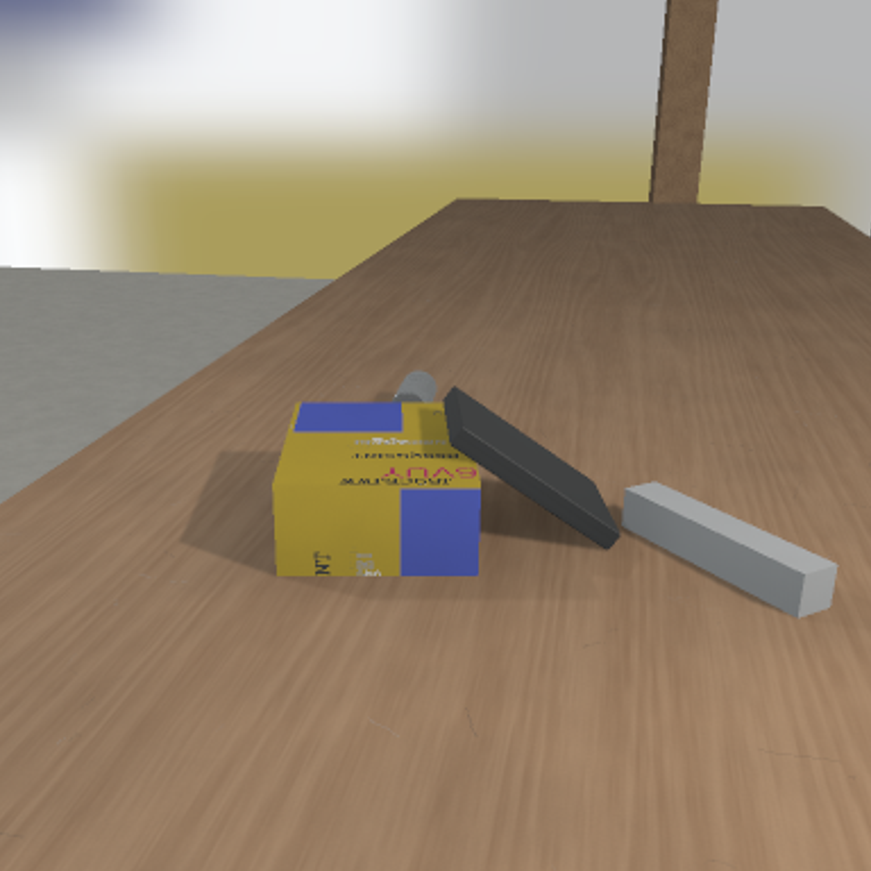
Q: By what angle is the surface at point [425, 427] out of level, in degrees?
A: 0°
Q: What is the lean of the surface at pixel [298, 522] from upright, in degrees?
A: 0°
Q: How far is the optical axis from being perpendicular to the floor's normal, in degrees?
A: 18°
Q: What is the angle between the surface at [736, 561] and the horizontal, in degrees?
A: 90°
